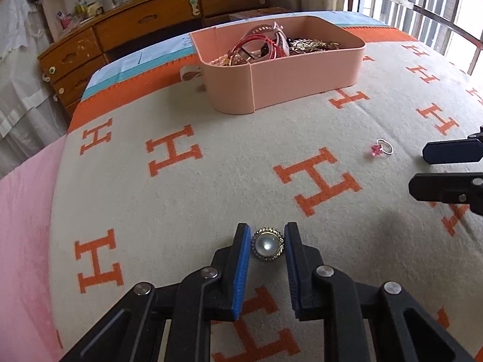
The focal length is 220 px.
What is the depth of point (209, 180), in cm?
15.5
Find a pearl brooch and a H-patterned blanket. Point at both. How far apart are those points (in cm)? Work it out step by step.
Pearl brooch: pixel (267, 243), depth ≈ 12.3 cm
H-patterned blanket: pixel (208, 190), depth ≈ 15.0 cm
Difference across the image ≈ 4.9 cm
Depth difference = 15.0 − 12.3 = 2.7 cm
Distance = √(difference across the image² + depth difference²) = √(4.9² + 2.7²) = 5.6 cm
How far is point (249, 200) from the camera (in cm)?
14.5
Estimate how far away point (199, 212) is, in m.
0.140
